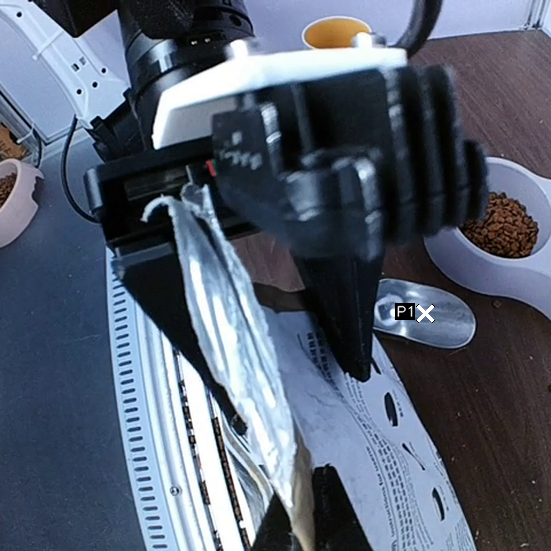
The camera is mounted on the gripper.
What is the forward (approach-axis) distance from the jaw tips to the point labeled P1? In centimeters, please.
23.8

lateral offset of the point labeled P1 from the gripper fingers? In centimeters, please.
right 10.8

